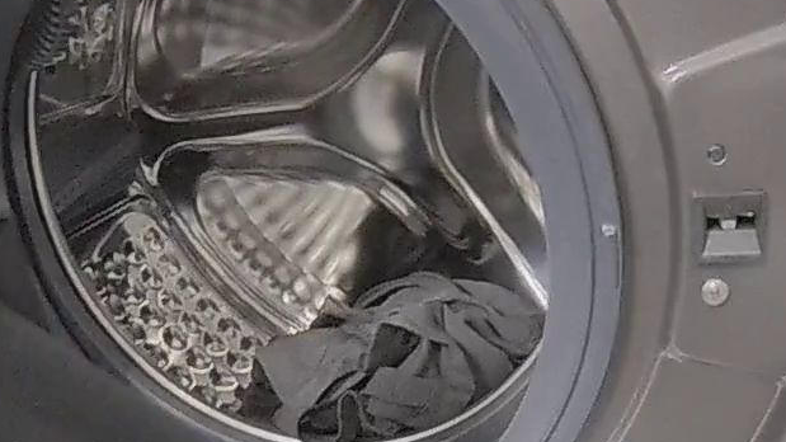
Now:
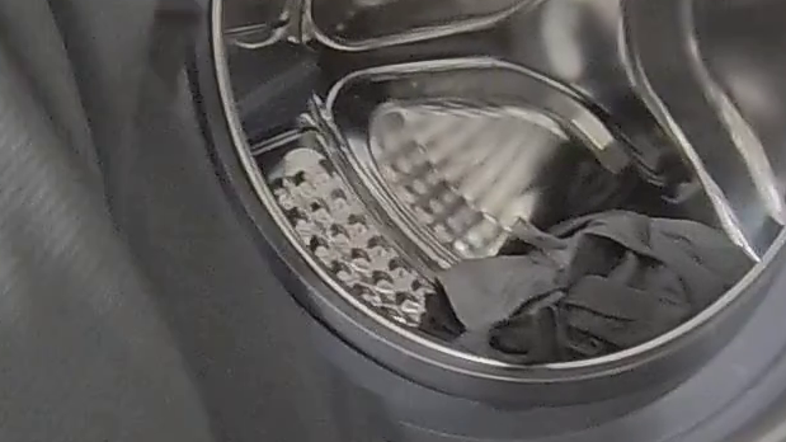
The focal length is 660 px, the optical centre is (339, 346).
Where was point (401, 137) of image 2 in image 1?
[226, 199]
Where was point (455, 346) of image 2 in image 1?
[270, 425]
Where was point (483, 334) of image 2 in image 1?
[294, 415]
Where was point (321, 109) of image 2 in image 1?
[149, 177]
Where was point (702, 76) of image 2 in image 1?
[499, 150]
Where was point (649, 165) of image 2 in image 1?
[452, 230]
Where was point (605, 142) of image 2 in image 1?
[410, 211]
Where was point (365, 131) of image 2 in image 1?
[190, 197]
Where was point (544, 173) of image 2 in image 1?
[361, 230]
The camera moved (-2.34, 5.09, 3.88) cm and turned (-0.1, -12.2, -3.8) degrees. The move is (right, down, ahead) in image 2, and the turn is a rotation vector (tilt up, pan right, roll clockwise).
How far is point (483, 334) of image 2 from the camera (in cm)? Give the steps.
In image 1: (294, 415)
Lens distortion: small
Without the rotation = (294, 415) rotated by (0.1, 12.2, 3.8) degrees = (431, 416)
Shift in y = 416 - 334 = 82 px
Pixels from centre = 416 - 346 = 70 px
Depth = (focal length × move down - pixels from centre × move ahead) / shift = (660 × 5.09 - 70 × 3.88) / 82 = (3359.4 - 271.6) / 82 = 3087.8 / 82 = 37.7 cm
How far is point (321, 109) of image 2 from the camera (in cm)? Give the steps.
In image 1: (149, 177)
Lens distortion: small
Without the rotation = (149, 177) rotated by (0.1, 12.2, 3.8) degrees = (305, 175)
Shift in y = 175 - 109 = 66 px
Pixels from centre = 175 - 346 = -171 px
Depth = (focal length × move down - pixels from centre × move ahead) / shift = (660 × 5.09 - (-171) × 3.88) / 66 = (3359.4 - (-663.48)) / 66 = 4022.88 / 66 = 61.0 cm
